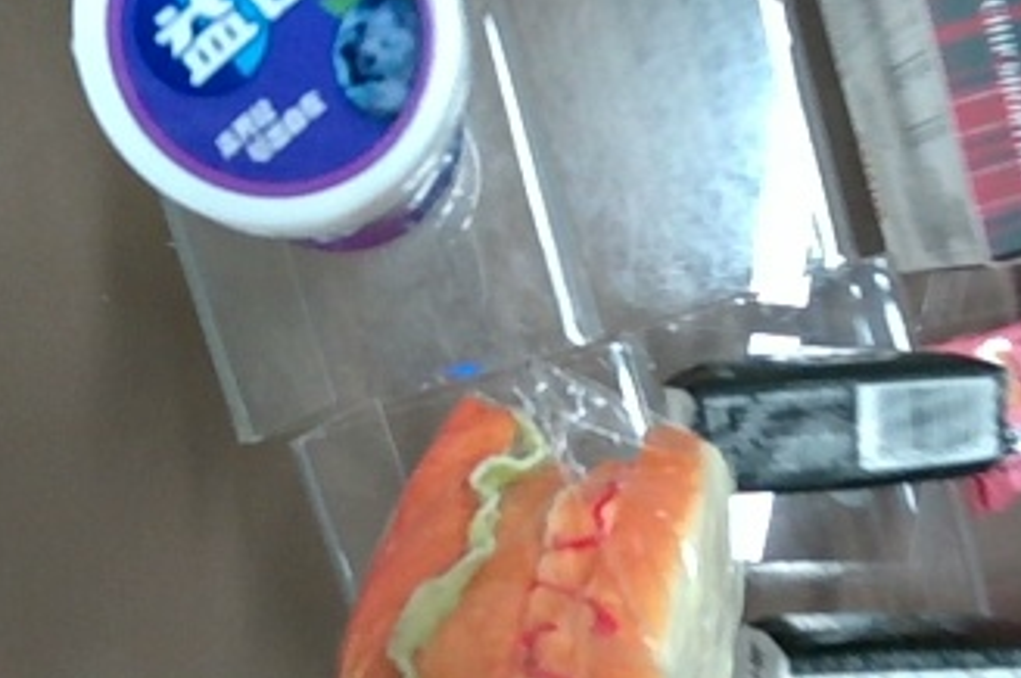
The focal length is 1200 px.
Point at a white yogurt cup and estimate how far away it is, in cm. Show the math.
Position in the image: (269, 38)
Edges: (73, 37), (465, 37)
Apparent size = 465 - 73 = 392 px
Actual size ≈ 5.4 cm
Distance = focal length · actual size / apparent size = 1200 · 5.4 / 392 = 16.5 cm
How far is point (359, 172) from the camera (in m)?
0.170
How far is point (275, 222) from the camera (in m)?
0.170
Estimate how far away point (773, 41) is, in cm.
39.2
